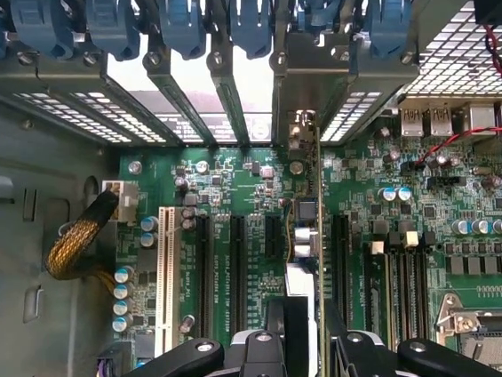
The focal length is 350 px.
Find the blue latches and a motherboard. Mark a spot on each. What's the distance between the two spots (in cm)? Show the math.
Blue latches: at (251, 15), depth ≈ 9.8 cm
Motherboard: at (437, 193), depth ≈ 21.9 cm
Gap in the image plane ≈ 12.2 cm
Depth gap = 21.9 − 9.8 = 12.1 cm
Straight-line distance = √(gap in the image plane² + depth gap²) = √(12.2² + 12.1²) = 17.2 cm
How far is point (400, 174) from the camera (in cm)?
22.0
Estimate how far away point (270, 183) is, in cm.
21.8
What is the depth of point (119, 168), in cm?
21.9
